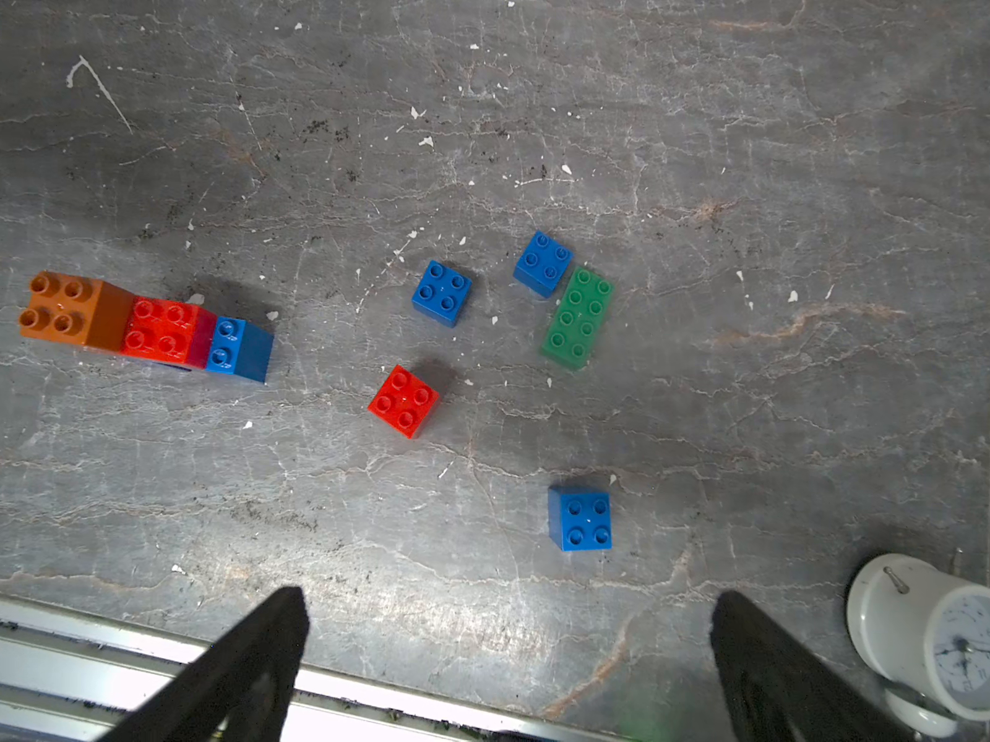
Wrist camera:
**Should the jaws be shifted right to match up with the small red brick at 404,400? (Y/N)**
N

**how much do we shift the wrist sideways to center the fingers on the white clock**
Around 10.6 in to the right.

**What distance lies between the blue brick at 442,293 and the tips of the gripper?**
The fingertips are 8.8 in from the blue brick at 442,293.

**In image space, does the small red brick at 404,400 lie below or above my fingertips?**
In the image, the small red brick at 404,400 is above the fingertips.

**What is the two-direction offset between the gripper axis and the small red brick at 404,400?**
In the tool frame, pointing the fingers straight at the small red brick at 404,400 calls for a shift of 2.7 in to the left and 1.6 in down.

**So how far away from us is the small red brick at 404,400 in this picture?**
About 10.1 in.

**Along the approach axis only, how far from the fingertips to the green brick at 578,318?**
Roughly 8.6 in.

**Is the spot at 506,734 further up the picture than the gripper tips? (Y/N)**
N.

